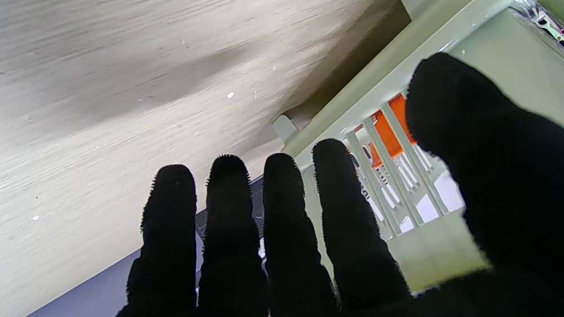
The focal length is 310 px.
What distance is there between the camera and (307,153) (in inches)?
11.21

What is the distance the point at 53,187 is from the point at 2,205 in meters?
0.025

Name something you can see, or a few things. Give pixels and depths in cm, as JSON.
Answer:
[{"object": "rack wall", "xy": [488, 61], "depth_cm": 18.6}]

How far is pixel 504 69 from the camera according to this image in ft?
0.592

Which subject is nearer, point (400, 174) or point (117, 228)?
point (400, 174)

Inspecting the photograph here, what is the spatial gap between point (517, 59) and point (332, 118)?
13.0 centimetres

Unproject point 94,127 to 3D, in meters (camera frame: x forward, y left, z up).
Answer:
(0.161, 0.098, 0.016)

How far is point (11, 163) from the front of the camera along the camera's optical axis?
0.481 feet

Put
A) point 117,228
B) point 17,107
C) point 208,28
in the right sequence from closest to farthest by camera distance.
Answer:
point 17,107, point 208,28, point 117,228

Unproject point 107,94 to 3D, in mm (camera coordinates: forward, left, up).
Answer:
(145, 82, 30)

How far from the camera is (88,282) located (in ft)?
1.619

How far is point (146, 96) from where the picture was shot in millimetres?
163

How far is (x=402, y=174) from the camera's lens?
23.6 cm

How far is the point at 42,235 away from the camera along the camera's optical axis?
241mm

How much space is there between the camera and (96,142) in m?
0.174

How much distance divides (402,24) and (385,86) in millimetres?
125

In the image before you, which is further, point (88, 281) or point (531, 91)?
point (88, 281)

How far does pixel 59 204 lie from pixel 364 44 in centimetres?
28.5
